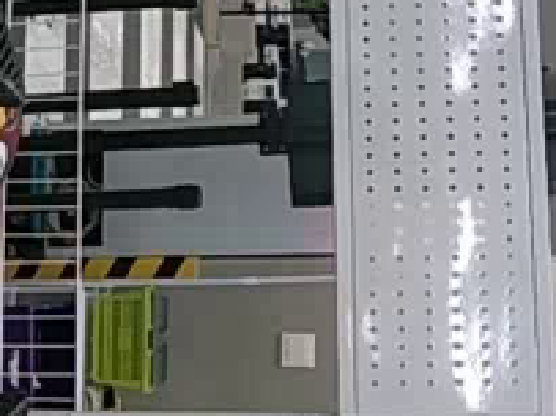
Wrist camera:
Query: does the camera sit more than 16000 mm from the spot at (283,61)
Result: No
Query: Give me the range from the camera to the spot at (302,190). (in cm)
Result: 145.2
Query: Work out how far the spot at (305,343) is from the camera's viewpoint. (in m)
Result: 1.933
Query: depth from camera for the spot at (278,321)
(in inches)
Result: 77.3
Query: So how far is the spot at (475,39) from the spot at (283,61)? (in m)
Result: 7.309
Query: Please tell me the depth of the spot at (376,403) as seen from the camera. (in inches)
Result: 20.7
